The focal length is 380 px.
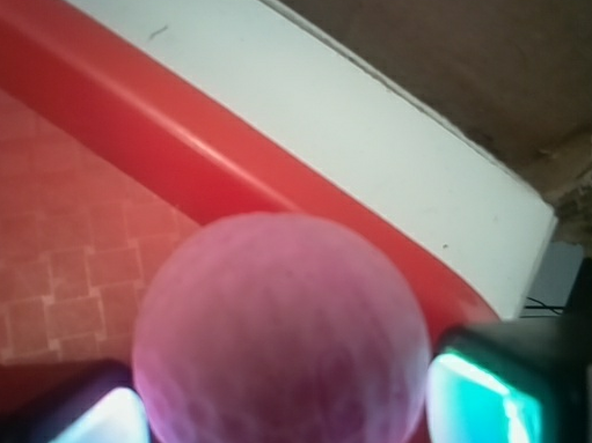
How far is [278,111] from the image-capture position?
0.311 feet

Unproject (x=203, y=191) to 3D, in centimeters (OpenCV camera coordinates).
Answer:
(-1.7, -0.6, 7.2)

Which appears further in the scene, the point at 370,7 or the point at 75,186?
the point at 370,7

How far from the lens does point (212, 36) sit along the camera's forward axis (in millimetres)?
96

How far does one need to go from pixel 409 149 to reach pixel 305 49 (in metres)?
0.038

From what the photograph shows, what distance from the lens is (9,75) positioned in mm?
71

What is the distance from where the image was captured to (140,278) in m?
0.072

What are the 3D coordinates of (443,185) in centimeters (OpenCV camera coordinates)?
(3.9, -1.0, 10.2)

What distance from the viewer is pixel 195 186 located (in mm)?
72

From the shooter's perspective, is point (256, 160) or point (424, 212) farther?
point (424, 212)

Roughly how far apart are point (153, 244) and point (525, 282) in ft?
0.309

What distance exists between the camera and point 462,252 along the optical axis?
98 millimetres

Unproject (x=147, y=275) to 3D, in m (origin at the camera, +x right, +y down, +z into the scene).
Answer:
(-0.029, 0.010, 0.072)

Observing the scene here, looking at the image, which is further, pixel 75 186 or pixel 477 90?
pixel 477 90

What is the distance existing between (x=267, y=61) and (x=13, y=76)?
0.183 feet

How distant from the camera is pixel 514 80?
9.8cm

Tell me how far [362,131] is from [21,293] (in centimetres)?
8.3

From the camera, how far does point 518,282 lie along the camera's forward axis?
9.9cm

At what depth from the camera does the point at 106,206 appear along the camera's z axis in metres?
0.074

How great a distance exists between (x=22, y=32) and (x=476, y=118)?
0.112m

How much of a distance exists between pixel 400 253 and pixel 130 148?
0.178 feet
